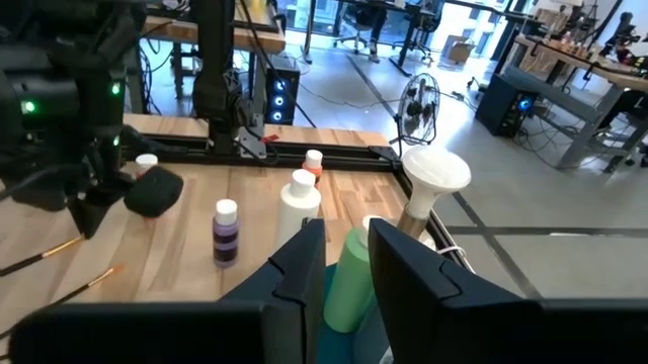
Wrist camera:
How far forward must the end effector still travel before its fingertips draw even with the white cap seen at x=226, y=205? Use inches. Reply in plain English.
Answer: The approach depth from the fingertips to the white cap seen at x=226, y=205 is about 10.8 in.
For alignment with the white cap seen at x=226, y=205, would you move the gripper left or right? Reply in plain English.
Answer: The lateral correction needed for the white cap seen at x=226, y=205 is to the left.
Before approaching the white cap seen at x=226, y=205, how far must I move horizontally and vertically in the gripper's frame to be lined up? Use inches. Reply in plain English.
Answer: The sideways and vertical offset from the gripper's axis to the white cap seen at x=226, y=205 is 5.1 in left and 4.7 in down.
